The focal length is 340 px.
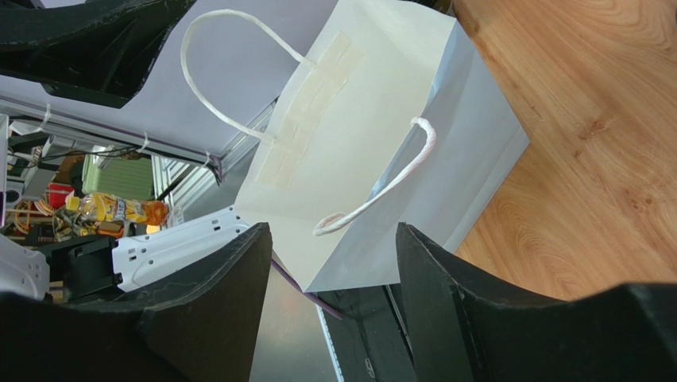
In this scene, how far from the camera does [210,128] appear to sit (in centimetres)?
74.3

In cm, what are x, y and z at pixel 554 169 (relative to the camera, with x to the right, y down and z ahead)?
(25.5, -2.3, 39.5)

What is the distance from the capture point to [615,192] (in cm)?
35.7

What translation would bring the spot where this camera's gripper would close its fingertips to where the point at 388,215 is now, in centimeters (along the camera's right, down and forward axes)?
(4.2, 0.3, 11.3)

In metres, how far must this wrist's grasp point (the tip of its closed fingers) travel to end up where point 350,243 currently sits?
0.100

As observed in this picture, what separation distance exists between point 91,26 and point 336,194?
25.9 centimetres

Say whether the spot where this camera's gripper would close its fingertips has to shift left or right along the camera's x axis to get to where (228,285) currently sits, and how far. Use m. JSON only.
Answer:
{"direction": "left", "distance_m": 0.027}

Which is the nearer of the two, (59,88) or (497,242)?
(59,88)

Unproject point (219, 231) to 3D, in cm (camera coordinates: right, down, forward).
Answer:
(-14.5, 5.5, 43.1)

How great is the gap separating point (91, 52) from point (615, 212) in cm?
46.9

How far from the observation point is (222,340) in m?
0.084

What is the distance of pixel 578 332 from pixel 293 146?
0.303 metres

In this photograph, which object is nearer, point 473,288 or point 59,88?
point 473,288

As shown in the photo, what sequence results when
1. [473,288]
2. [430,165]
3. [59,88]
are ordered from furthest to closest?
[430,165] > [59,88] > [473,288]

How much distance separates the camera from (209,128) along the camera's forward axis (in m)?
0.743

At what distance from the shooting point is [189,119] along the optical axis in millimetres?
702

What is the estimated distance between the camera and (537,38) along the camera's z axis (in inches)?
16.97

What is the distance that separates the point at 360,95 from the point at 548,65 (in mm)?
262

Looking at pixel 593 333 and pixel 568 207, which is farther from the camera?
pixel 568 207

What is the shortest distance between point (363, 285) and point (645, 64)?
377 mm

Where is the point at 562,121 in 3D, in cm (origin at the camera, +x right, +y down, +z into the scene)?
(26.8, -7.9, 39.9)

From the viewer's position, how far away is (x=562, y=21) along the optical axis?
417mm

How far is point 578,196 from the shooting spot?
0.376 m

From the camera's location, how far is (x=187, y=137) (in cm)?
74.4

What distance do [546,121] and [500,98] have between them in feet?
0.516

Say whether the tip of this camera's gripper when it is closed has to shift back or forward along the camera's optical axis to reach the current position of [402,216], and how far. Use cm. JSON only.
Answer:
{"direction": "forward", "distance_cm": 13.1}

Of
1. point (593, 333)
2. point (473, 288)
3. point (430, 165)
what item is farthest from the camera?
point (430, 165)
